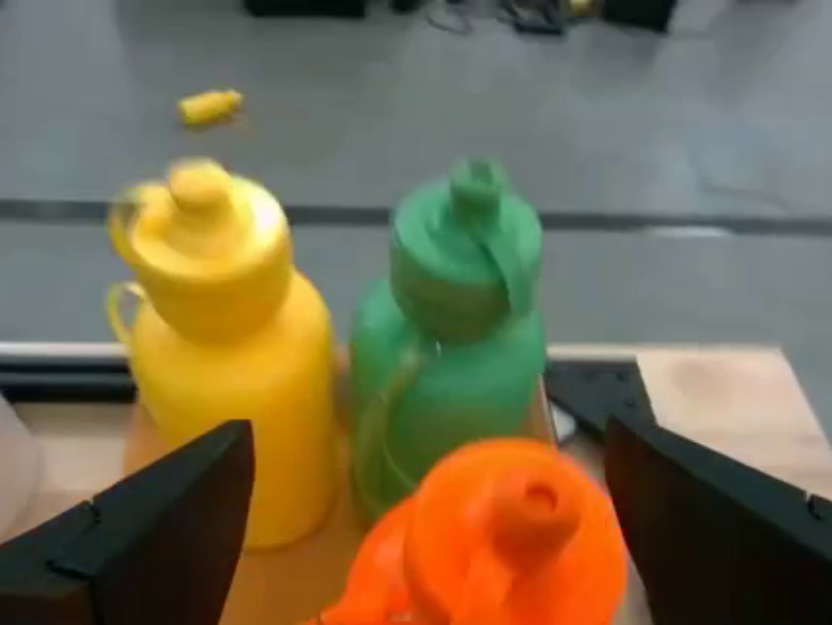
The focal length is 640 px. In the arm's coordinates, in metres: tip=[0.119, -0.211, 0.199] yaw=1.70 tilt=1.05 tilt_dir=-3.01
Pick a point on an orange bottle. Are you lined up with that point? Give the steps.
Orange bottle: pixel (495, 563)
Going straight down, the gripper lands at: (437, 518)
Error right in the image ≈ 0.011 m
Error up in the image ≈ -0.010 m
Image right, in the arm's axes = (cos(yaw), sin(yaw)) = (cos(1.70), sin(1.70)) = (-0.129, 0.992)
Image up, in the arm's axes = (-sin(yaw), cos(yaw)) = (-0.992, -0.129)
Move = error right × image right + error up × image up = 0.011 × (-0.129, 0.992) + (-0.010) × (-0.992, -0.129) = (0.009, 0.012) m
New position = tip + move = (0.119, -0.211) + (0.009, 0.012) = (0.128, -0.199) m
Distance to move = √(0.009² + 0.012²) = 0.015 m
Lined up (within 0.02 m)? 0.015 < 0.02, so yes
